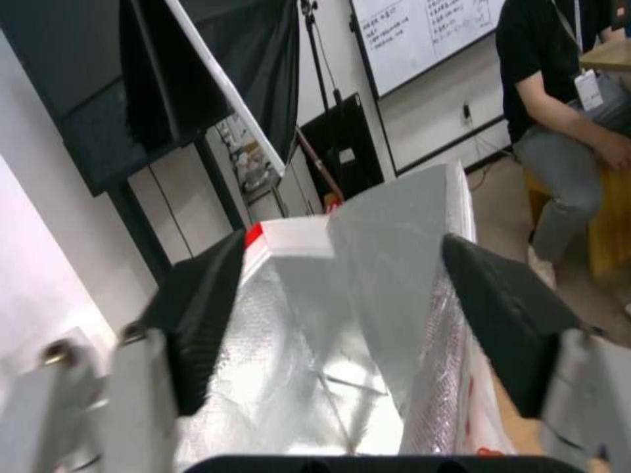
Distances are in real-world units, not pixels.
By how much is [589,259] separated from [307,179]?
5.987 ft

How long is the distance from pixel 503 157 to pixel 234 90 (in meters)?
2.32

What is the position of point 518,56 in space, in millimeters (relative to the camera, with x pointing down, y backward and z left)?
(-560, -1287, -818)

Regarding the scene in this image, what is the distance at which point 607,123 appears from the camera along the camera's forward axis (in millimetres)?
1252

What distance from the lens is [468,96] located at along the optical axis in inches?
96.27

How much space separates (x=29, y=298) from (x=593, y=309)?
1.88 metres

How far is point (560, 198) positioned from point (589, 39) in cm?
54.4

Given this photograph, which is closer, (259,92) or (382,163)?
(259,92)

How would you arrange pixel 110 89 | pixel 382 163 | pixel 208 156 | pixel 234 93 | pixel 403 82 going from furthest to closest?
pixel 382 163, pixel 403 82, pixel 208 156, pixel 234 93, pixel 110 89

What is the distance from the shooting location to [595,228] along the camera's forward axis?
4.375 feet

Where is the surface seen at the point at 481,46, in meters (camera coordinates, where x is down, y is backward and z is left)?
(-1.057, -2.317, -1.201)

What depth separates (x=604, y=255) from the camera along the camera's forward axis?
1.37m

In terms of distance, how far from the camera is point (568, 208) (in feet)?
3.76

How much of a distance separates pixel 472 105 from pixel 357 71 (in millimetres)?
929

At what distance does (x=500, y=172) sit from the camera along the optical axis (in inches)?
95.08

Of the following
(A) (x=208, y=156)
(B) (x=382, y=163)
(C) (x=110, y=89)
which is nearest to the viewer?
(C) (x=110, y=89)

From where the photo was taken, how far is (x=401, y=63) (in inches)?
84.22

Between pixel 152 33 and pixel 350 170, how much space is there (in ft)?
6.07

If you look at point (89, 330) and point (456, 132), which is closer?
point (89, 330)

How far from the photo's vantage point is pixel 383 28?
2.08m

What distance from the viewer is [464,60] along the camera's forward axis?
2.36 m

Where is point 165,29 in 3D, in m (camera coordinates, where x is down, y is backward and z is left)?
(-0.481, -0.964, 0.464)

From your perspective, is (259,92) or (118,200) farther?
(259,92)
